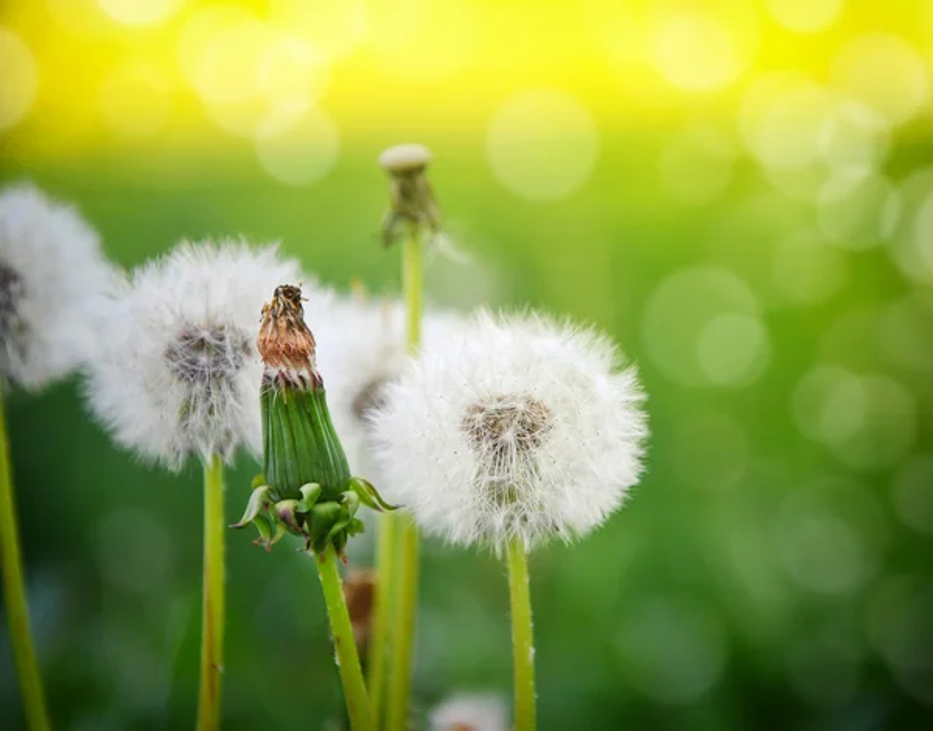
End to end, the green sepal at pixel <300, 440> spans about 2.0 centimetres.
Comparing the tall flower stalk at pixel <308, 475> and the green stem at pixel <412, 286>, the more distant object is the green stem.
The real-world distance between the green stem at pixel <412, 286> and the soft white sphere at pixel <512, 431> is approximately 4.6 centimetres.
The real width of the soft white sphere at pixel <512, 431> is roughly 4.5 centimetres.
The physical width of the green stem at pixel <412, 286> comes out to 0.4 centimetres.
